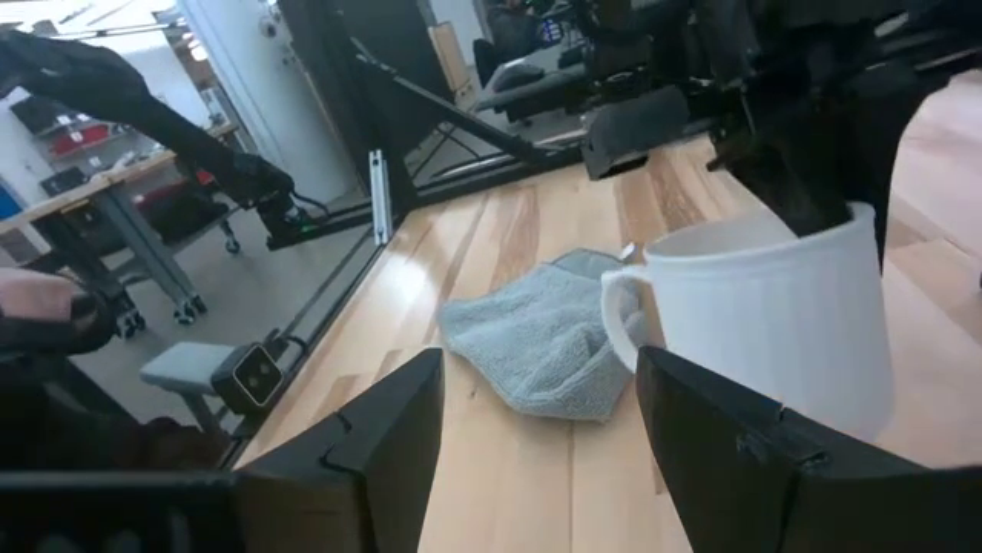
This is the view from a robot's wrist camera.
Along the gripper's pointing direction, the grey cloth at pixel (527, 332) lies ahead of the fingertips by twenty-four centimetres.
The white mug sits seventeen centimetres from the camera.
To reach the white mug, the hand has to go right.
